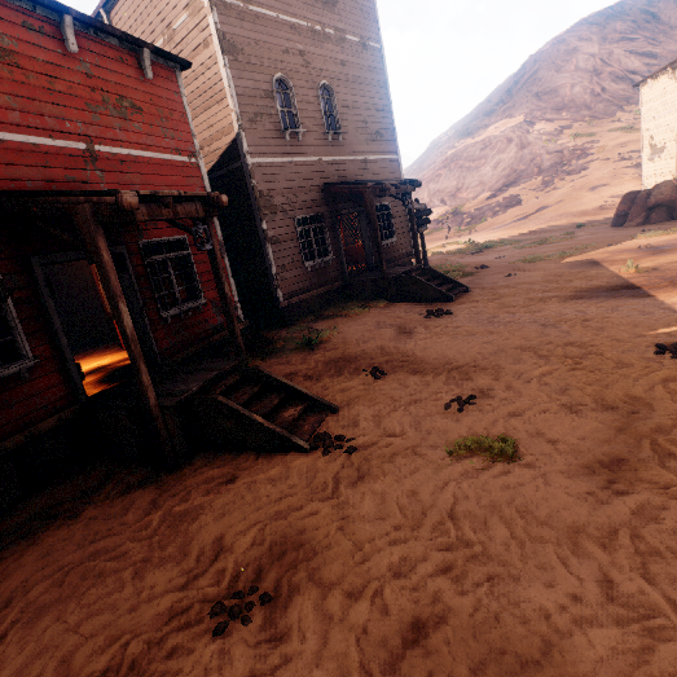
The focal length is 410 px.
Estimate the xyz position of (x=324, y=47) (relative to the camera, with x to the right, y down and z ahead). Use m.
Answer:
(-0.49, -9.52, 13.42)

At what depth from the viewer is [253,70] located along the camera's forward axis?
36.9 feet

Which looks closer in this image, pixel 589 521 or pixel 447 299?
pixel 589 521

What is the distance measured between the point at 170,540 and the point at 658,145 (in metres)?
30.2

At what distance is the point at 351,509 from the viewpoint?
4.15 metres

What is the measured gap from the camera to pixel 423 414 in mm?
5832

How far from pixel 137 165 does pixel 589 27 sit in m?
74.7

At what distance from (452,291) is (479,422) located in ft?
27.1

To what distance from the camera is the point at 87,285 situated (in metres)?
12.0

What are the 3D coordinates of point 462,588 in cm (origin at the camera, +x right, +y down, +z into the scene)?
(89, 181, 310)

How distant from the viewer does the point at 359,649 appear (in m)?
2.80

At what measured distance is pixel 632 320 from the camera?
7924mm

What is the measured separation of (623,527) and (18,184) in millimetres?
8131

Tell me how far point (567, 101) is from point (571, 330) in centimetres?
5950

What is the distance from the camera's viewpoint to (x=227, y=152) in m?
11.5

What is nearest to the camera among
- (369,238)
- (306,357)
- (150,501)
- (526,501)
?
(526,501)

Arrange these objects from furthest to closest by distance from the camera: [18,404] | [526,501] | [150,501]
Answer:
1. [18,404]
2. [150,501]
3. [526,501]

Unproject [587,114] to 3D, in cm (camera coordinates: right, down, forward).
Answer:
(2912, -2643, 5045)

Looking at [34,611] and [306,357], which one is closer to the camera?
[34,611]

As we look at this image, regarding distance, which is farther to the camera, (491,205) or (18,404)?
(491,205)

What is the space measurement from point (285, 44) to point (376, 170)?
5.21 metres

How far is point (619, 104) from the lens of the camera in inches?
1956

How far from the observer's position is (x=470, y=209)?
4627cm
